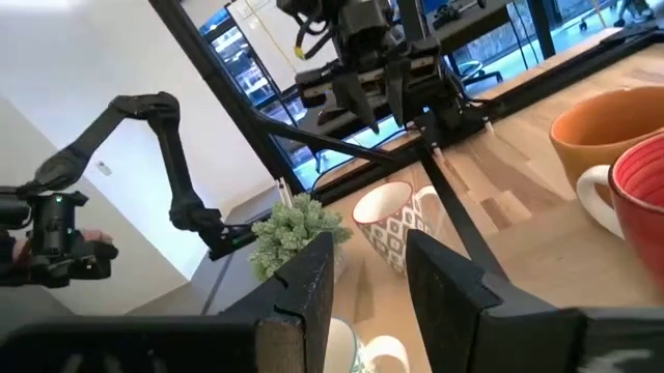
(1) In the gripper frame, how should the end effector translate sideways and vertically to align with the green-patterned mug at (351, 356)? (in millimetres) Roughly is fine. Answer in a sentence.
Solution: The alignment correction needed for the green-patterned mug at (351, 356) in gripper coordinates is 1 millimetre left and 156 millimetres down.
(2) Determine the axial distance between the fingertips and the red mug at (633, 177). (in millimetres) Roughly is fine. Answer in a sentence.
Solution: The along-axis distance from the fingertips to the red mug at (633, 177) works out to 106 millimetres.
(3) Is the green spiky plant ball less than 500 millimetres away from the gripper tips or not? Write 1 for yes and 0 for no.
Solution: 1
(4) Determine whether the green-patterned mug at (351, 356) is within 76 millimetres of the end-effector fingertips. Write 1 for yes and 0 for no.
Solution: 0
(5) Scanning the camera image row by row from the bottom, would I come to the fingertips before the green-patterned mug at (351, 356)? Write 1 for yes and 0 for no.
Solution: 0.
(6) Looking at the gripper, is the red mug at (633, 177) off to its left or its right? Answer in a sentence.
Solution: Compared with the jaws, the red mug at (633, 177) is off to the right.
